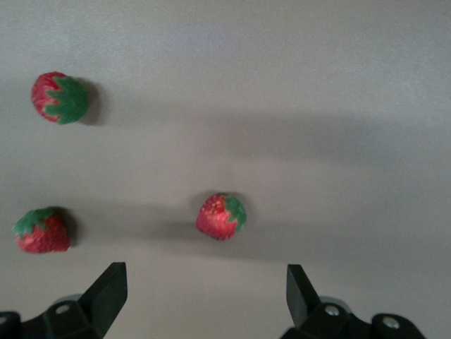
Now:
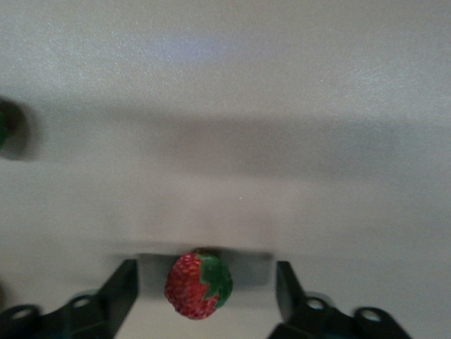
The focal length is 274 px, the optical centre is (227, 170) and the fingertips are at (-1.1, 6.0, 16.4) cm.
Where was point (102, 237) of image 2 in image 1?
[150, 187]
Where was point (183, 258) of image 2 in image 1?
[211, 197]
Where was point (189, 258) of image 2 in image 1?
[215, 197]
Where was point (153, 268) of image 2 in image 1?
[188, 208]
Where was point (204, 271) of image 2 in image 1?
[226, 204]
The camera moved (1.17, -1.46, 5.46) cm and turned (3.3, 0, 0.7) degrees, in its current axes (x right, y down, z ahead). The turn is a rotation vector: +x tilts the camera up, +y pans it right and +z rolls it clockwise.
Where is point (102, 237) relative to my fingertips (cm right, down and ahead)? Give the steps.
In image 1: (150, 187)
Lens distortion: small
With the camera's turn undone = (150, 187) rotated by (-3.3, 0, -0.7) degrees = (150, 204)
Shift in x = 150 - 102 = 48 px
Pixels from centre = 150 - 227 = -77 px
Depth = (focal length * move right - pixels from centre * move ahead) / shift = (274 * 1.17 - (-77) * 5.46) / 48 = (320.58 - (-420.42)) / 48 = 741 / 48 = 15.4 cm
Right of the camera = (x - centre x) * depth / focal length = (102 - 227) * 15.4 / 274 = -7.0 cm
Down from the camera = (y - centre y) * depth / focal length = (237 - 170) * 15.4 / 274 = 3.8 cm
Offset = (right, down, depth) - fingertips = (-7.0, 3.8, 15.4) - (-1.1, 6.0, 16.4) = (-5.9, -2.2, -1.0) cm
Would closing now pinch that exact spot? no
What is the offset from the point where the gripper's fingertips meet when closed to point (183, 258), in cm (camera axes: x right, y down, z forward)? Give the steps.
In image 1: (211, 197)
Lens distortion: small
With the camera's turn undone = (211, 197) rotated by (-3.3, 0, -0.7) degrees = (211, 213)
Shift in y = 213 - 258 = -45 px
Pixels from centre = 213 - 170 = 43 px
Depth = (focal length * move down - pixels from centre * move ahead) / shift = (274 * (-1.46) - 43 * 5.46) / (-45) = (-400.04 - 234.78) / (-45) = -634.82 / (-45) = 14.1 cm
Right of the camera = (x - centre x) * depth / focal length = (183 - 227) * 14.1 / 274 = -2.3 cm
Down from the camera = (y - centre y) * depth / focal length = (258 - 170) * 14.1 / 274 = 4.5 cm
Offset = (right, down, depth) - fingertips = (-2.3, 4.5, 14.1) - (-1.1, 6.0, 16.4) = (-1.2, -1.5, -2.3) cm
Would closing now pinch that exact spot? maybe
